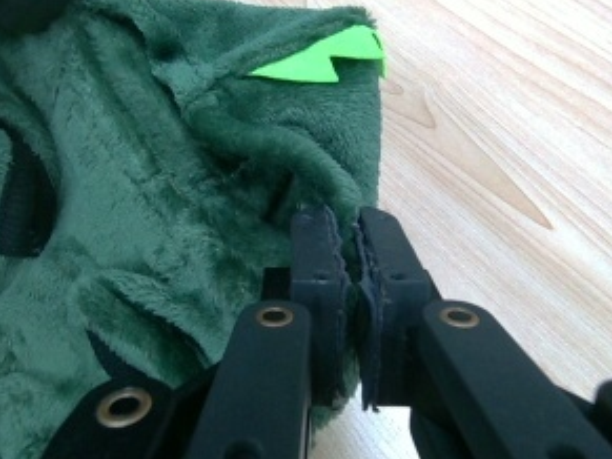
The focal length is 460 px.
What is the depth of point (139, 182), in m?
0.12
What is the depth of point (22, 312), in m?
0.13
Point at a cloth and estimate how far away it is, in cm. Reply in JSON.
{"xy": [139, 156], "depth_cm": 11.7}
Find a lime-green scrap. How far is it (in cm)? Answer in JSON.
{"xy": [308, 68], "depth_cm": 11.6}
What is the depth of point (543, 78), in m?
0.24
